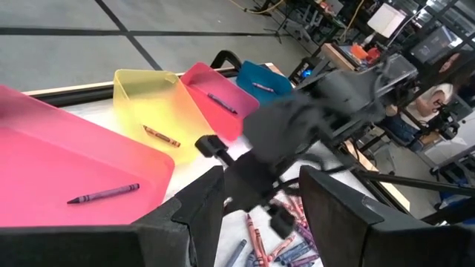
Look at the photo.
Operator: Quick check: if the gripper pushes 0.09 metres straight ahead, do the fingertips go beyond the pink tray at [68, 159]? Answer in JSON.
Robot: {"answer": false}
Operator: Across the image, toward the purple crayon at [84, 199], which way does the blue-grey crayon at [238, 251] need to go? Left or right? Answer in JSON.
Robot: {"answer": "left"}
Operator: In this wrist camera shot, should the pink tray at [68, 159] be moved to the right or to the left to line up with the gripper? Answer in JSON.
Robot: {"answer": "right"}
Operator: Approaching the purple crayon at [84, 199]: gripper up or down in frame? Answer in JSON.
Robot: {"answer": "down"}
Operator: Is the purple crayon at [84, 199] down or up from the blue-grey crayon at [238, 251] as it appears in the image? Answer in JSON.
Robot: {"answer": "up"}
